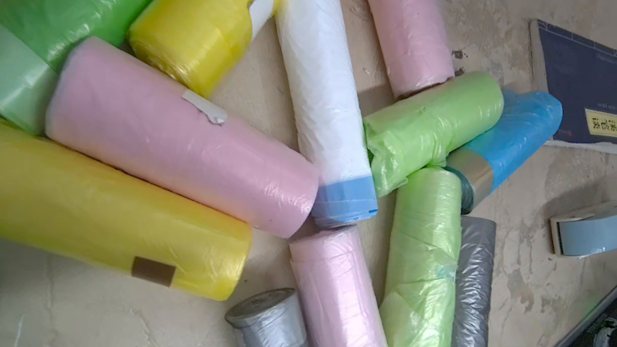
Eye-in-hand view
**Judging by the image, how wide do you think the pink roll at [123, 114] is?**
4.7 cm

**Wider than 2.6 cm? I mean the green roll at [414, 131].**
Yes

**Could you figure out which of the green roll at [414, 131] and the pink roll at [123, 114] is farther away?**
The green roll

